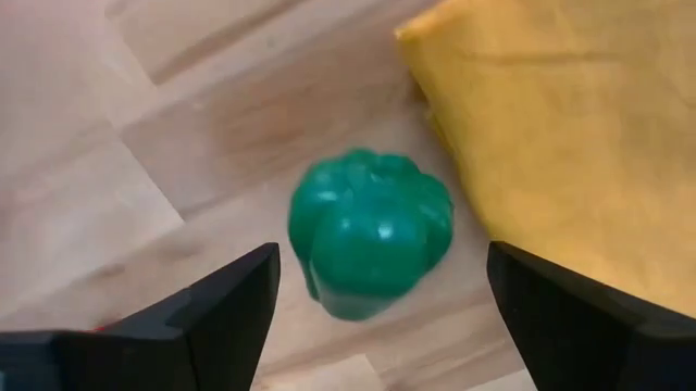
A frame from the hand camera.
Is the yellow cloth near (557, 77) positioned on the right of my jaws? Yes
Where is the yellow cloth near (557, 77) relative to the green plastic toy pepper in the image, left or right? Right
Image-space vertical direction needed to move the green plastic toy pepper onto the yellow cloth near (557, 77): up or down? Up
